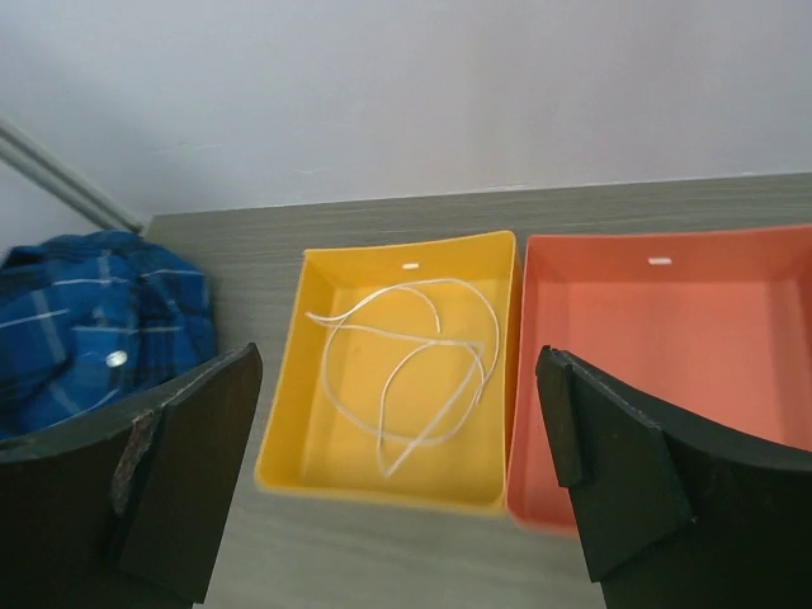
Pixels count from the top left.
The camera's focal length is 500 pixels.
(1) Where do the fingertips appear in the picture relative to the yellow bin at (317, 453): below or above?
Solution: above
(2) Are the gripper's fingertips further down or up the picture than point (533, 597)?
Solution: up
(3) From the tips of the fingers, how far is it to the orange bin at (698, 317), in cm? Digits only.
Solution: 30.2
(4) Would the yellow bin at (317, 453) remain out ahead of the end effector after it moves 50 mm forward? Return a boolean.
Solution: true
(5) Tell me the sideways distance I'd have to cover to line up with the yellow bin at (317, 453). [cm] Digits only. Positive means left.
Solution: 7.2
